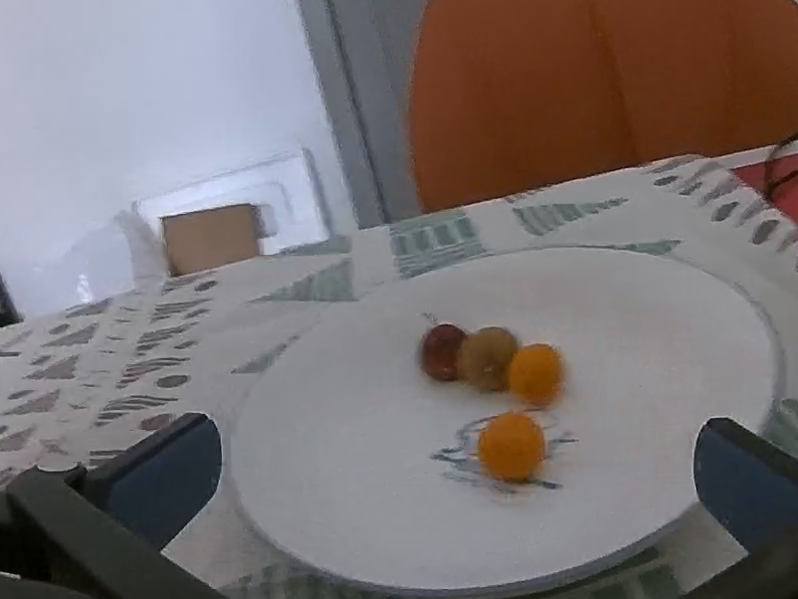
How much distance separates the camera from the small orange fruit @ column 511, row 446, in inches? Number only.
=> 10.3
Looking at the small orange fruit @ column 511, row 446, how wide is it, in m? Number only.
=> 0.024
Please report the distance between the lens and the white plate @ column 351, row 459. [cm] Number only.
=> 29.1
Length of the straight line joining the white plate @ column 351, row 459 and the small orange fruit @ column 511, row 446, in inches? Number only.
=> 2.8
